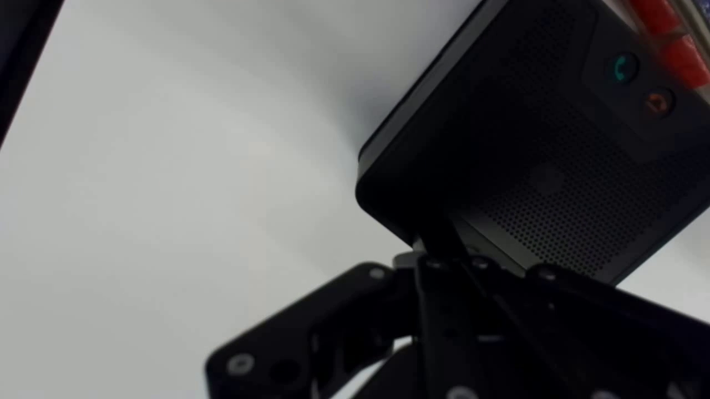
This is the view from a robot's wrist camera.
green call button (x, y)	(622, 67)
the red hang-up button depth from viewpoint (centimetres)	15.7
